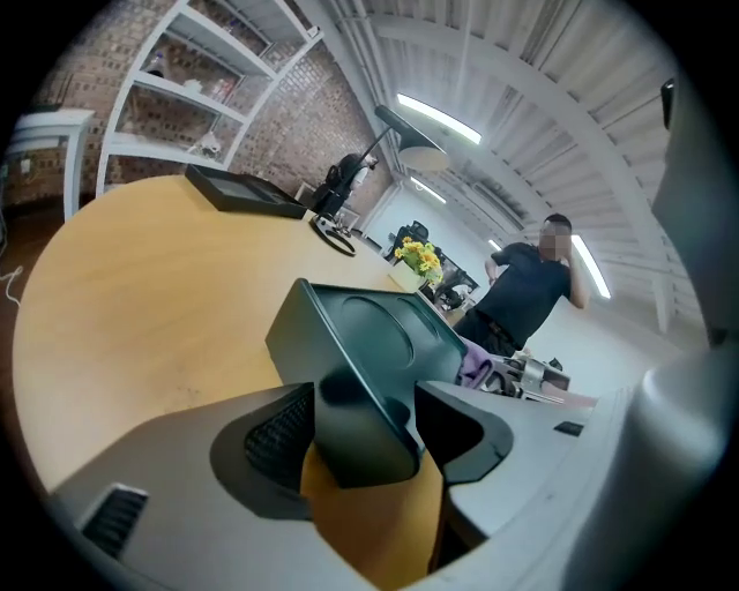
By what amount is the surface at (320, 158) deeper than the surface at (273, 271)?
About 2272mm further away.
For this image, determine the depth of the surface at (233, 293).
Approximately 169mm.
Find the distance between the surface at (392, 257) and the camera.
Estimated at 2331mm.
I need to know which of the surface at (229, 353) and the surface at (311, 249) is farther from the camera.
The surface at (311, 249) is farther.
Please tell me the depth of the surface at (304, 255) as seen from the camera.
Approximately 355mm.
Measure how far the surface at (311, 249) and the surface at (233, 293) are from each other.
Best guess: 256mm.
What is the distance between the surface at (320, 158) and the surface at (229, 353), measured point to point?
Best guess: 3462mm.
